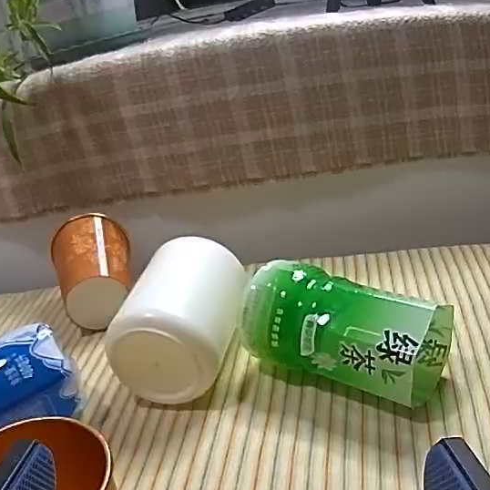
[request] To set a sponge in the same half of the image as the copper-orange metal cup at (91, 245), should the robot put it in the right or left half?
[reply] Left
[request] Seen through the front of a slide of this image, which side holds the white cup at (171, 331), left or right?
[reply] Left
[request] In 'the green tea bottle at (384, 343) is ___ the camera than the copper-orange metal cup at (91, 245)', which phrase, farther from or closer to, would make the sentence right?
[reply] Closer to
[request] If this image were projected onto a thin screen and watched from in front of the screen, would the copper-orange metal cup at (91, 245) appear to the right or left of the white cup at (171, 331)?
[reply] Left
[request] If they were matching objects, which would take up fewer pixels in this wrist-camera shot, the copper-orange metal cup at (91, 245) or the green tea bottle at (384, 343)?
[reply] The copper-orange metal cup
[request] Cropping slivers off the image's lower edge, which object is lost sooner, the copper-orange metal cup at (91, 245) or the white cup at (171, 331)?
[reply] The white cup
